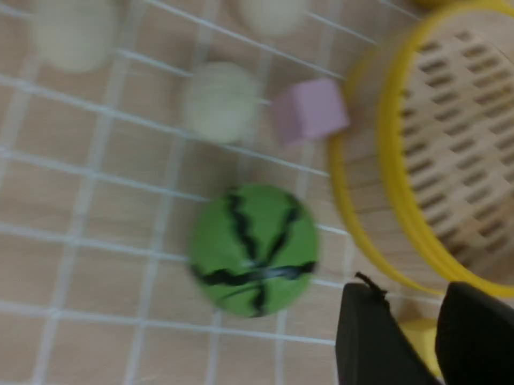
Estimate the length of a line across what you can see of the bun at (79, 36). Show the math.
Real size ≈ 4.7 cm
Edges: (31, 36), (114, 36)
Size in the image = 114 - 31 = 83 px
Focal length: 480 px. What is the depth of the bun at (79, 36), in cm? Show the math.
Distance = focal length * real size / size in the image = 480 * 4.7 / 83 = 27.2 cm
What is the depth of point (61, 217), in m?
0.274
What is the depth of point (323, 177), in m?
0.351
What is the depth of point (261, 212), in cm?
25.0
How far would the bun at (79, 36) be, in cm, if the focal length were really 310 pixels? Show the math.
Distance = focal length * real size / size in the image = 310 * 4.7 / 83 = 17.6 cm
